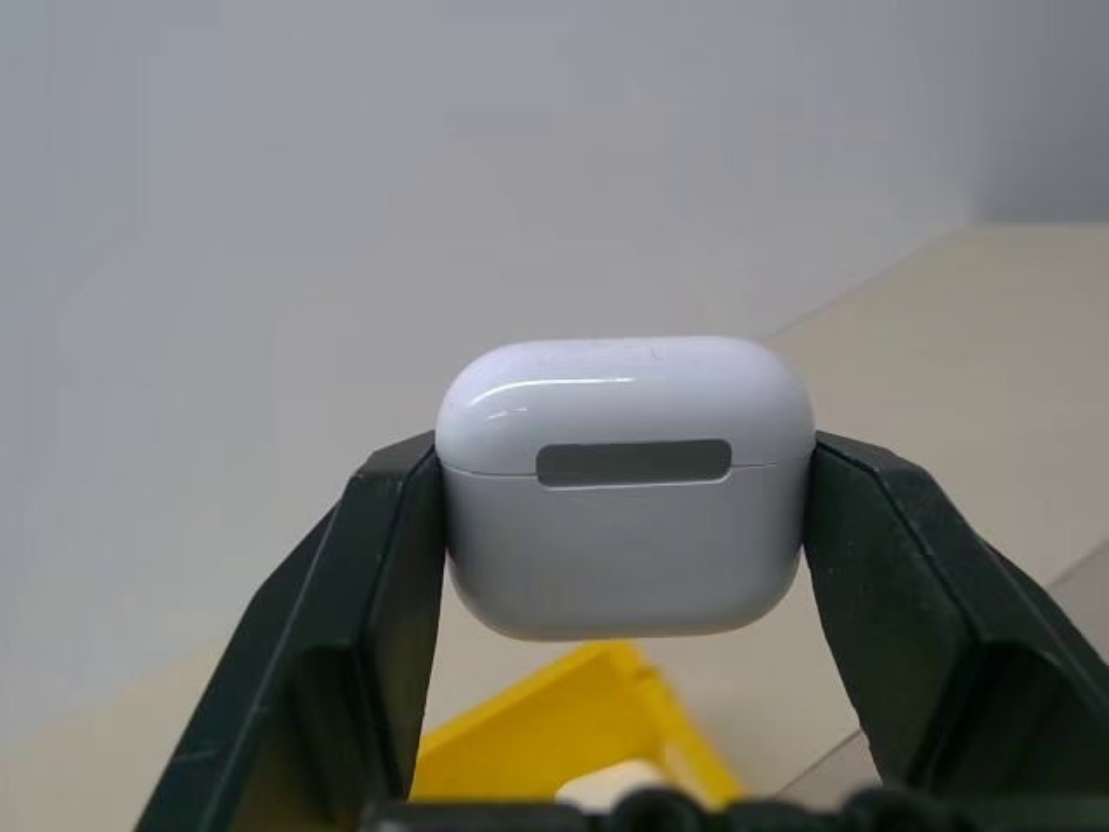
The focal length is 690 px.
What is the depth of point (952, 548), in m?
0.065
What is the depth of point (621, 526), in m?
0.088
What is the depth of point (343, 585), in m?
0.064
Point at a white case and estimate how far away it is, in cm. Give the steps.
Position in the image: (626, 475)
Endpoints: (447, 494), (804, 482)
Size in the image = √((804 − 447)² + (494 − 482)²) = 357 px
True size ≈ 4.7 cm
Depth = focal length × true size ÷ size in the image = 690 × 4.7 ÷ 357 = 9.1 cm
